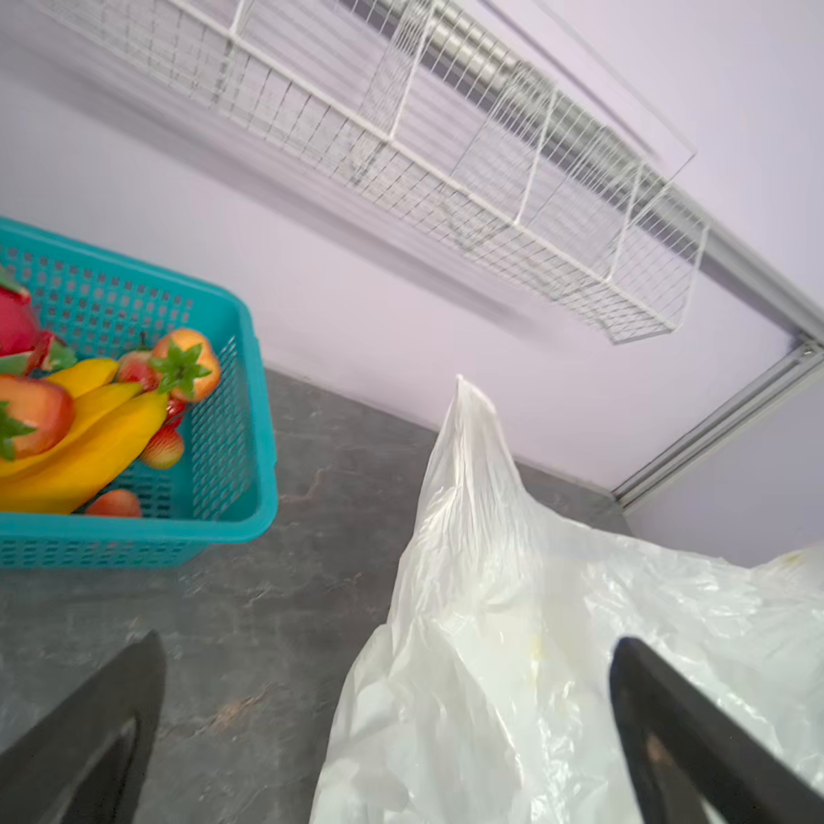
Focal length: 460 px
the teal basket at 102,299 side-to-side offset: 0.238 meters left.
